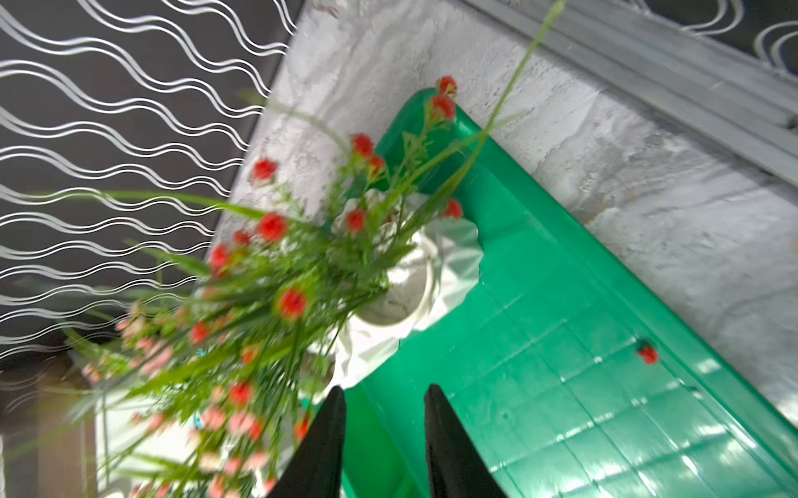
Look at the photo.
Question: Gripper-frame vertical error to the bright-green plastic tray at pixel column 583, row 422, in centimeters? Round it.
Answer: down 9

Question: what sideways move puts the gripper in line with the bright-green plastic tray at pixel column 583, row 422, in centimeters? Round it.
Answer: right 13

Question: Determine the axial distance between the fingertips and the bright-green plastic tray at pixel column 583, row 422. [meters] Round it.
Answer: 0.05

